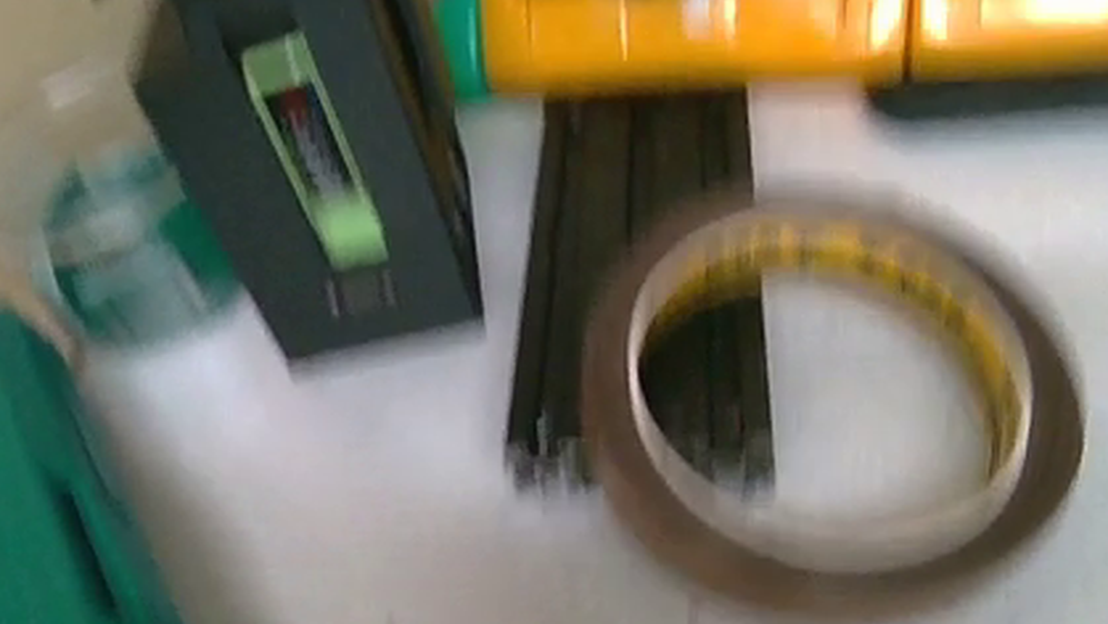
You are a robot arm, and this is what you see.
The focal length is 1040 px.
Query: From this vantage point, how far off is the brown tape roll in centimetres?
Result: 23.4 centimetres
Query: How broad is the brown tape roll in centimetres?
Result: 9.6 centimetres
